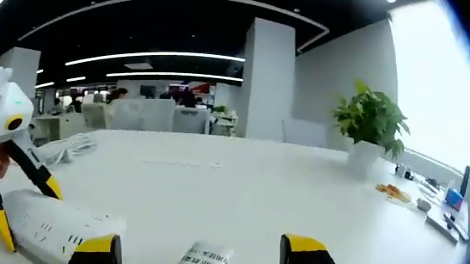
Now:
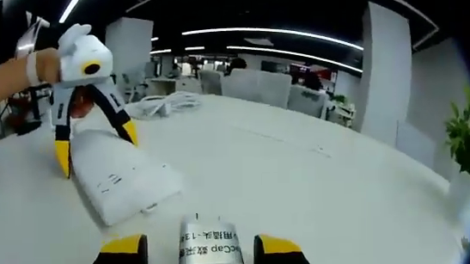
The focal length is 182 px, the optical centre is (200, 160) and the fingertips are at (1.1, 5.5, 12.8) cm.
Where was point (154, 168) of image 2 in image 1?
[102, 223]
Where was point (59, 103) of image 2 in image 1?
out of view
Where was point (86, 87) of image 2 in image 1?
[5, 143]
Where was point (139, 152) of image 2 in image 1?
[73, 207]
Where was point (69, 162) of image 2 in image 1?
[11, 234]
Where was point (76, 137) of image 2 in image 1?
[3, 201]
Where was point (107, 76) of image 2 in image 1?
[24, 128]
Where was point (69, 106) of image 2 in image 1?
out of view
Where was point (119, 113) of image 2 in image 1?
[40, 170]
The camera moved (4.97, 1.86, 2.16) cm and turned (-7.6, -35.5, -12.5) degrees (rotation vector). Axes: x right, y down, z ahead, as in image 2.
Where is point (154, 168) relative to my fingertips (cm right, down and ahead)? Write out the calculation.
Same point in image 1: (102, 223)
Lens distortion: too large to triangulate
Estimated depth ≈ 17.6 cm
Right of the camera ≈ -4.6 cm
Down from the camera ≈ 0.8 cm
From the fingertips = (right, down, depth) - fingertips = (-4.6, 0.8, 17.6) - (1.1, 5.5, 12.8) = (-5.7, -4.7, 4.8) cm
Between the fingers? no
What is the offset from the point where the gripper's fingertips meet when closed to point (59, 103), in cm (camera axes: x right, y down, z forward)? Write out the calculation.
Same point in image 1: out of view, so can't triangulate
Estimated depth ≈ 18.3 cm
Right of the camera ≈ -19.2 cm
Down from the camera ≈ -7.7 cm
From the fingertips = (right, down, depth) - fingertips = (-19.2, -7.7, 18.3) - (1.1, 5.5, 12.8) = (-20.3, -13.2, 5.5) cm
Between the fingers? no
